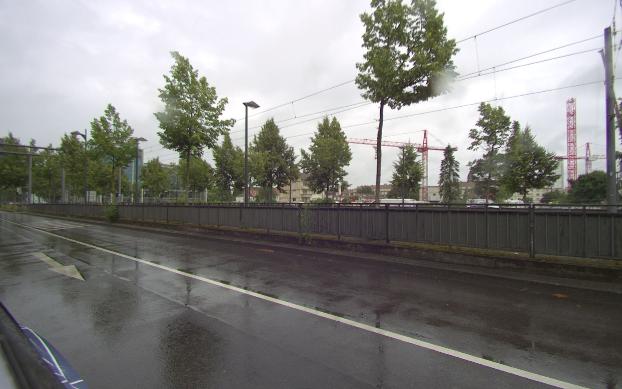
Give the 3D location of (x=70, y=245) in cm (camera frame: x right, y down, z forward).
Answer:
(-756, 163, 1035)

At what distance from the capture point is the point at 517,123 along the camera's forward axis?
16.0 meters

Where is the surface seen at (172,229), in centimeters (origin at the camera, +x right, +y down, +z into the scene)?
(-600, 158, 1450)

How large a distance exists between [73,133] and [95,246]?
2402cm

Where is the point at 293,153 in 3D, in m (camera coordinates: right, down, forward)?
(-1.86, -5.38, 45.29)

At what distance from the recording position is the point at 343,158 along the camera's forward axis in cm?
2307

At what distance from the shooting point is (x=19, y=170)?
151ft

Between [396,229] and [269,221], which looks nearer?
[396,229]

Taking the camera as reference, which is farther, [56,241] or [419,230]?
[56,241]

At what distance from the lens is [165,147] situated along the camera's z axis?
14411mm

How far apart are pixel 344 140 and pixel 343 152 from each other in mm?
1594

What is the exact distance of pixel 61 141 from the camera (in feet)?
92.0

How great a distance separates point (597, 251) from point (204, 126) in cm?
1420

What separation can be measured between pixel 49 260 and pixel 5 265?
2.59 feet

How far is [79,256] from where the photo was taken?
8671mm

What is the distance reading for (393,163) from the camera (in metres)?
32.9

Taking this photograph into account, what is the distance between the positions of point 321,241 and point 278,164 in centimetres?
3453

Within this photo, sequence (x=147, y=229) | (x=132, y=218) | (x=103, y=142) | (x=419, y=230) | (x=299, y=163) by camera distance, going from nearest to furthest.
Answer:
(x=419, y=230), (x=147, y=229), (x=132, y=218), (x=103, y=142), (x=299, y=163)

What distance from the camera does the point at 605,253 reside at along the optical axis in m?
5.12

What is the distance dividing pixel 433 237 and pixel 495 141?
1274 centimetres

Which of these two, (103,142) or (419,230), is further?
(103,142)

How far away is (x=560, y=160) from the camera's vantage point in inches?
978

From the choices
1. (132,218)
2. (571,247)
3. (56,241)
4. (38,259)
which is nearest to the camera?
(571,247)
